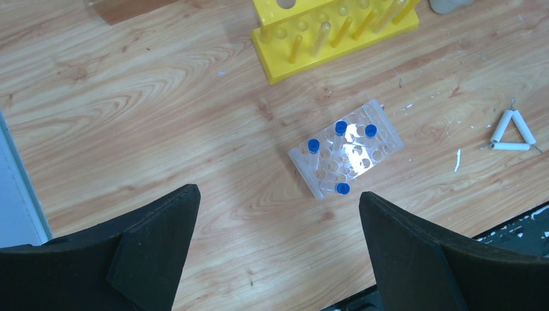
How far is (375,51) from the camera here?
404 mm

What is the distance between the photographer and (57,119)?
0.37 meters

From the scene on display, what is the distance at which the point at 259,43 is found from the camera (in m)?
0.38

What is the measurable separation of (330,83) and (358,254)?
0.800ft

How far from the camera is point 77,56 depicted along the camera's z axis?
1.229ft

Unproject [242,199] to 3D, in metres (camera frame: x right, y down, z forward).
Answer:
(-0.050, 0.056, 0.382)

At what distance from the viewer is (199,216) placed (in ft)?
1.24

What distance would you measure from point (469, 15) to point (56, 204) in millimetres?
645

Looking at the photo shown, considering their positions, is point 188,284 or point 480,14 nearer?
point 188,284

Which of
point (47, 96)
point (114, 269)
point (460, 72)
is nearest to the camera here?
point (114, 269)

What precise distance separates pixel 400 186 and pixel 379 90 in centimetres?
14.2

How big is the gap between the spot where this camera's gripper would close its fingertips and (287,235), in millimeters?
251

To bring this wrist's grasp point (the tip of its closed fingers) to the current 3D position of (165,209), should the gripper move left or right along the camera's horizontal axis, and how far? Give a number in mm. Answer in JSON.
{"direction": "left", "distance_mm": 43}

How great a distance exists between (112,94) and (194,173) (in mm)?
155

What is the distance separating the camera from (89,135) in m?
0.37

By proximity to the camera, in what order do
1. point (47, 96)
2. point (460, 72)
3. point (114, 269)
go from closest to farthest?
point (114, 269) < point (47, 96) < point (460, 72)

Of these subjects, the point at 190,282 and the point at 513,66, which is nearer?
the point at 190,282

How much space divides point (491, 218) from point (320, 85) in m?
0.32

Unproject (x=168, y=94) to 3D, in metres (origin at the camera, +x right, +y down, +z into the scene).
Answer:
(-0.153, -0.087, 0.381)

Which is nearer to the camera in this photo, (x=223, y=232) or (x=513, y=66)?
(x=223, y=232)

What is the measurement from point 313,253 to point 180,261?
28.8 centimetres

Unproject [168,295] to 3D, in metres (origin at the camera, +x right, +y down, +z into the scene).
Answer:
(-0.045, 0.055, 0.112)

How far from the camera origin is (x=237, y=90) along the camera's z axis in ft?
1.27

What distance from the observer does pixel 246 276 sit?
37.8cm

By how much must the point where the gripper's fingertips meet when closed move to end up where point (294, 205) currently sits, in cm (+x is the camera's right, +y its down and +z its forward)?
(2.2, 4.6, 23.7)

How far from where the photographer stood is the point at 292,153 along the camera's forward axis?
35.9 centimetres

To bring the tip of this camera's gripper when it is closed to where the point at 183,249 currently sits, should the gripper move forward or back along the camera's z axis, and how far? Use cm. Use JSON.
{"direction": "back", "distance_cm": 2.1}
